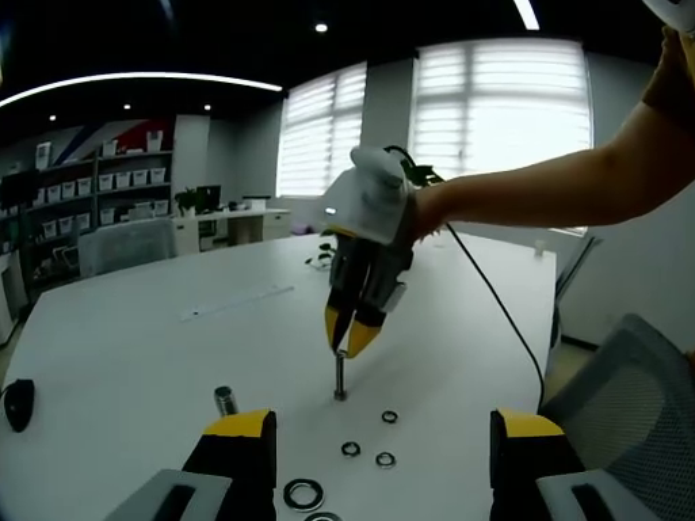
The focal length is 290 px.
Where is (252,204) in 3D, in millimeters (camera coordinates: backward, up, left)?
(-3095, 650, 1079)

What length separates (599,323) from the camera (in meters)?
1.553

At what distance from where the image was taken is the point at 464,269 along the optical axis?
3.219 ft

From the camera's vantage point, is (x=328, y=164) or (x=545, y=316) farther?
(x=328, y=164)

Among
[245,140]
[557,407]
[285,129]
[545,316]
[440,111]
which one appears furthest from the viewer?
[245,140]

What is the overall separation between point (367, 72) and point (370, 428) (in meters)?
3.431

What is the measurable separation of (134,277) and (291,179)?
3429 mm

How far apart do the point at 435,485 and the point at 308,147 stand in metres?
3.927

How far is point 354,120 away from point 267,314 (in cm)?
309.9

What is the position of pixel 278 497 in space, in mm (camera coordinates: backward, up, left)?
(-172, -192, 64)

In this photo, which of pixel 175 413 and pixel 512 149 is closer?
pixel 175 413

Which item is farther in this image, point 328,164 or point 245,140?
point 245,140

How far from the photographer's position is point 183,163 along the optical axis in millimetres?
4018

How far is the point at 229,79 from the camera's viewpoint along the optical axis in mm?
3062

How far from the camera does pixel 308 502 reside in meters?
0.170

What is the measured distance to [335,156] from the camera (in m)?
3.347

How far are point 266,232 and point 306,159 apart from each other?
1289 mm

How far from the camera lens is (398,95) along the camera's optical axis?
8.369ft

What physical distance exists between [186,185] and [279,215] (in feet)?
7.696

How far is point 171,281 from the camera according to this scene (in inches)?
27.71

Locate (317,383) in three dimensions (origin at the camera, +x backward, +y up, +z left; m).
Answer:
(-0.338, -0.154, 0.040)

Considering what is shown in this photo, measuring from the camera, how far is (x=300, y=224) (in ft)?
12.435

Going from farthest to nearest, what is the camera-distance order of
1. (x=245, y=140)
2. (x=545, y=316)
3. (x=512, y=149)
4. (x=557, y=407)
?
(x=245, y=140) → (x=512, y=149) → (x=545, y=316) → (x=557, y=407)
